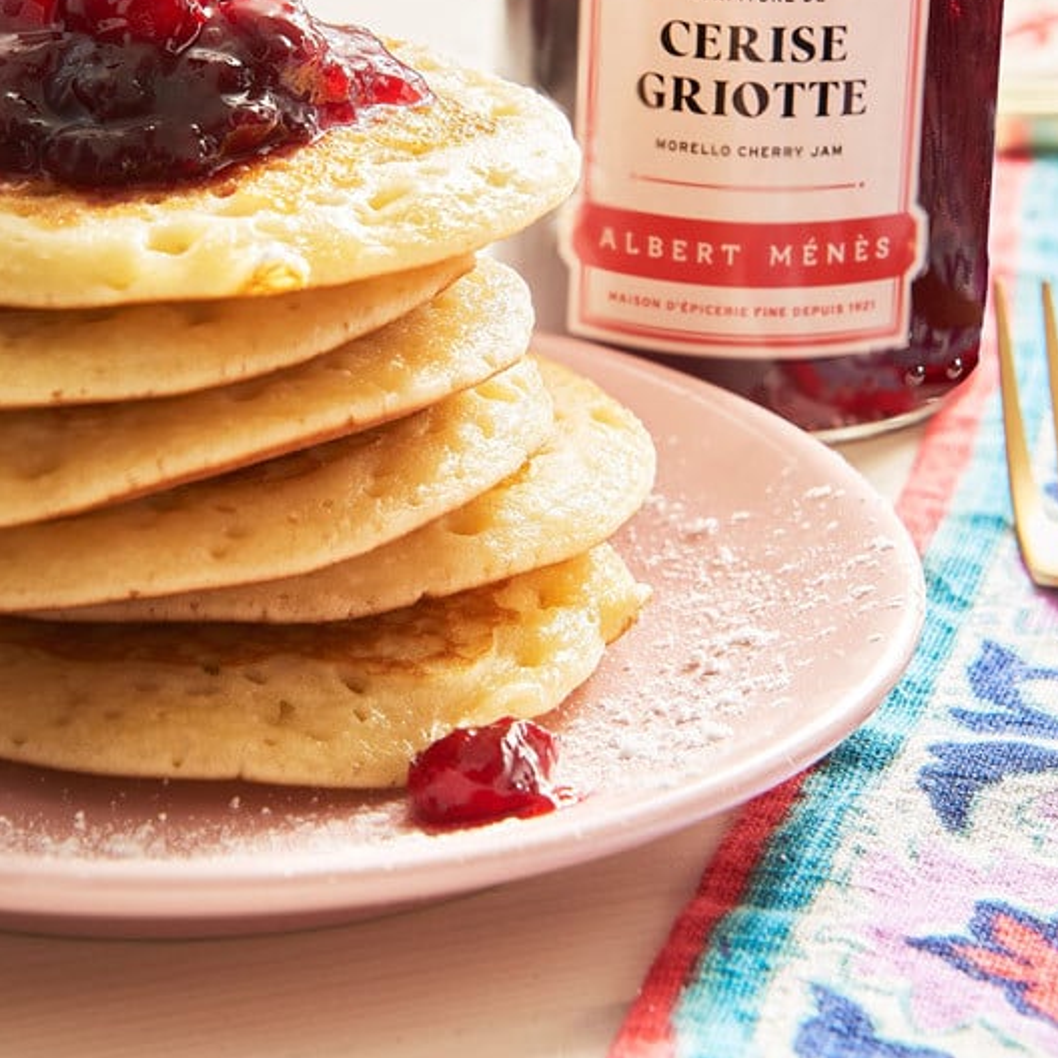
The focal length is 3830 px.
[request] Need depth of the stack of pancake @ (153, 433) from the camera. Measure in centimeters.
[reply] 41.3 cm.
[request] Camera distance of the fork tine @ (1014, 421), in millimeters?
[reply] I'd say 503 mm.
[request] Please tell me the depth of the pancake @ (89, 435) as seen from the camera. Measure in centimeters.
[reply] It's 41.4 cm away.
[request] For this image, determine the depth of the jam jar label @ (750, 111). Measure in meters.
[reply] The jam jar label @ (750, 111) sits about 0.506 m away.
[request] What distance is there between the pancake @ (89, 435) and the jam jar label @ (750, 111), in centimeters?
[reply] roughly 12.8 cm
